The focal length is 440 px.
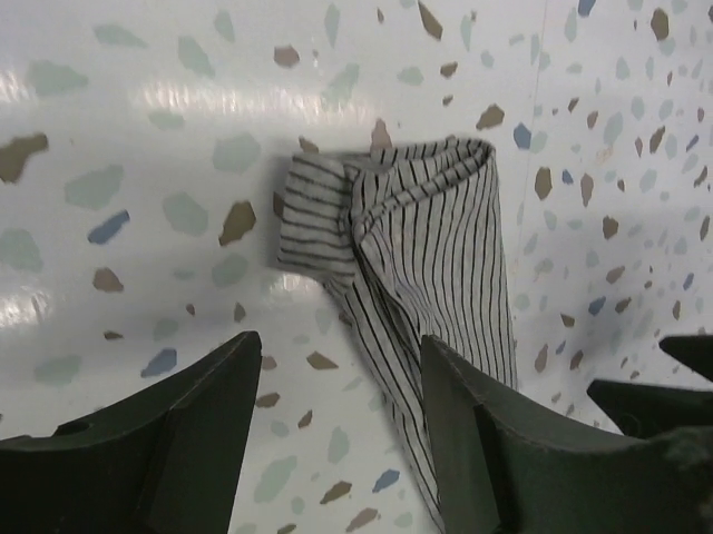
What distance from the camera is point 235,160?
17.0 cm

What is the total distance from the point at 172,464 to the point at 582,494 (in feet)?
0.214

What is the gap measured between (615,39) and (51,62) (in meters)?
0.282

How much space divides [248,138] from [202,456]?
12.2 centimetres

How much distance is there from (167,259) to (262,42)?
0.091 meters

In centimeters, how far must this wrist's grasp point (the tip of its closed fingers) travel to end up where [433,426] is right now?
4.4

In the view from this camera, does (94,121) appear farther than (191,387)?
Yes

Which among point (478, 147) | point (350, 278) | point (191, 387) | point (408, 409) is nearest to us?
point (191, 387)

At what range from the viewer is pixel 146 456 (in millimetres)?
67

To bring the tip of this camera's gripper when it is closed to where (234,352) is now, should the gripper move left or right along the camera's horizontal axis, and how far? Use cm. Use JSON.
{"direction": "left", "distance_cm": 2.7}

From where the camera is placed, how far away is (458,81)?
0.209 metres

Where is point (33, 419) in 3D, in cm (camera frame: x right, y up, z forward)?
(-12.2, -5.5, 15.9)

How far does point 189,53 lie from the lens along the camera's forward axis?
0.154 m

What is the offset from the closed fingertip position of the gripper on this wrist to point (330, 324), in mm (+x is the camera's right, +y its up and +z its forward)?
(-8, -1, 61)

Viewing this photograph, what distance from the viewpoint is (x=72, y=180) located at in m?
0.147

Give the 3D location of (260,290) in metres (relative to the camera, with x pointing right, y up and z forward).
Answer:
(-0.045, -0.009, 0.188)

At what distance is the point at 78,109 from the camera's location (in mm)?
143

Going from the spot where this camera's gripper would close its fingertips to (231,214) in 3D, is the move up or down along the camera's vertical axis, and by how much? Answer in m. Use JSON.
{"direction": "up", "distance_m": 0.047}

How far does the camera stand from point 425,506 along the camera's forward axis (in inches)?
10.81

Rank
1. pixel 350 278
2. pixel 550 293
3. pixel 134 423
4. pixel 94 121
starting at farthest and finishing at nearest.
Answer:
pixel 550 293
pixel 350 278
pixel 94 121
pixel 134 423

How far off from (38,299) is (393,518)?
22.5 cm

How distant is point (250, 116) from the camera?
0.169 metres

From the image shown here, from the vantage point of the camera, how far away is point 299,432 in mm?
216

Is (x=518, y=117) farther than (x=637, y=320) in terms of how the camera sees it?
No

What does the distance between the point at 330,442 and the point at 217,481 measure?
133mm

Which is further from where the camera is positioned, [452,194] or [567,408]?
[567,408]

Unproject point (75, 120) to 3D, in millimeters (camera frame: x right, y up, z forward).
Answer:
(-96, 50, 143)
